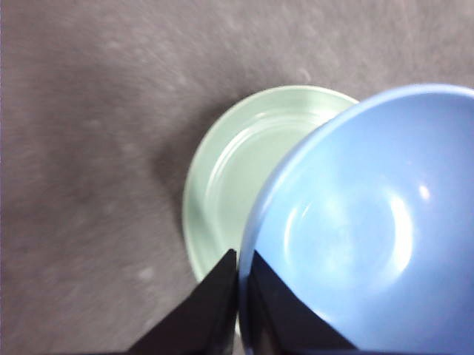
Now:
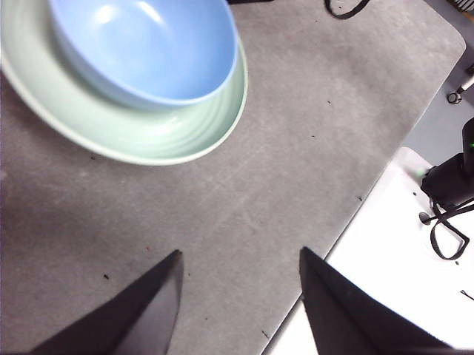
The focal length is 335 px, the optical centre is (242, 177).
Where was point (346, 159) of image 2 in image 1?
out of view
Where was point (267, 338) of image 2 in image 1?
out of view
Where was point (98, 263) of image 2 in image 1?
out of view
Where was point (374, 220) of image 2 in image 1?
out of view
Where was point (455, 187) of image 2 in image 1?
out of view
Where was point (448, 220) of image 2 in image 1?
out of view
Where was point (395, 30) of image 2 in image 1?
out of view
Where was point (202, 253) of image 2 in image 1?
out of view
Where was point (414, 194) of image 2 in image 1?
out of view
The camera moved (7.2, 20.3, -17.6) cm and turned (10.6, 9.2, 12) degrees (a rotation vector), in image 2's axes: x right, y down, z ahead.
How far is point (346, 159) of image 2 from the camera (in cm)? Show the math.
Same point in image 1: out of view, so can't triangulate
Depth ≈ 47.4 cm
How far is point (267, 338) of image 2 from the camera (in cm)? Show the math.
Same point in image 1: out of view, so can't triangulate
Depth ≈ 32.5 cm
